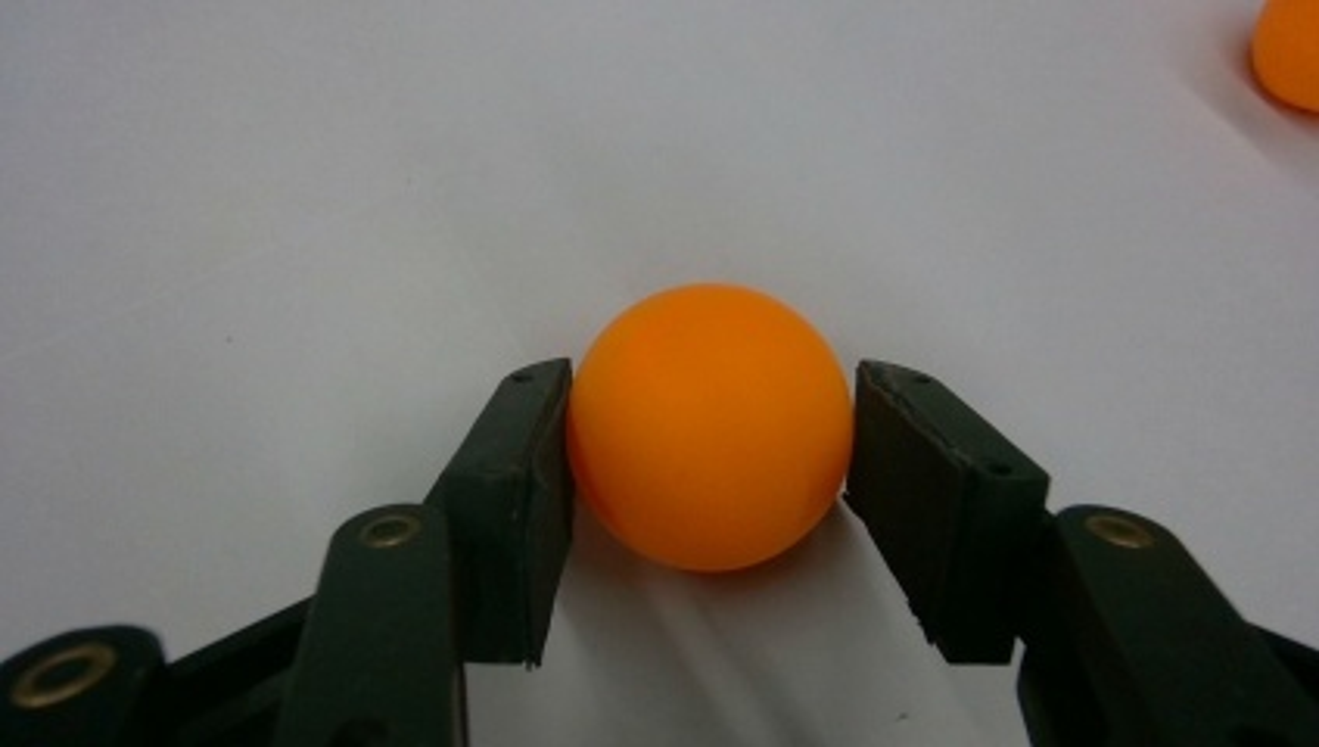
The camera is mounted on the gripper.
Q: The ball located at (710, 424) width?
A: 3.7 cm.
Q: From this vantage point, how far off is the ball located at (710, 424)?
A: 8.0 cm.
